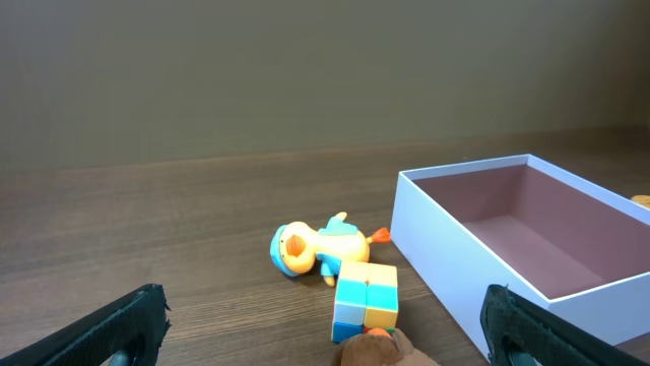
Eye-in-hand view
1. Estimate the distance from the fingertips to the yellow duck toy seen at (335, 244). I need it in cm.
23.3
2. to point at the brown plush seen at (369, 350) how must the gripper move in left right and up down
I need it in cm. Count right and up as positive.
2.8, -11.3
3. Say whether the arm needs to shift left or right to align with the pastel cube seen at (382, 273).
right
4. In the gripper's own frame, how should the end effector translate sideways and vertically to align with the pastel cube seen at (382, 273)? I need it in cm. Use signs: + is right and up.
4.9, -12.2
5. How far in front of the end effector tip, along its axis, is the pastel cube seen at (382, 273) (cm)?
15.0
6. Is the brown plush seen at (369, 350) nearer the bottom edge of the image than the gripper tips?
yes
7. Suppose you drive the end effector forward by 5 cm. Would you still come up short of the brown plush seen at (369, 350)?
yes
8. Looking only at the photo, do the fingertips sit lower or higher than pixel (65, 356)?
higher
